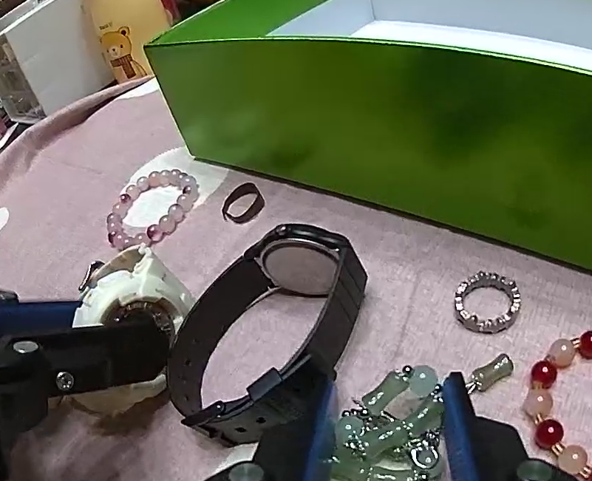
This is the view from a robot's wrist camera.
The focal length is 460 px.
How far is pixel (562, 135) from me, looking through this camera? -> 10.5 centimeters.
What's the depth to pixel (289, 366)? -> 11.7 centimeters.
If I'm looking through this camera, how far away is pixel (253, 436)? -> 12.4 centimeters.
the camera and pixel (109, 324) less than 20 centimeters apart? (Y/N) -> Y.
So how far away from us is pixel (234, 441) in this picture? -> 12.8 centimeters.
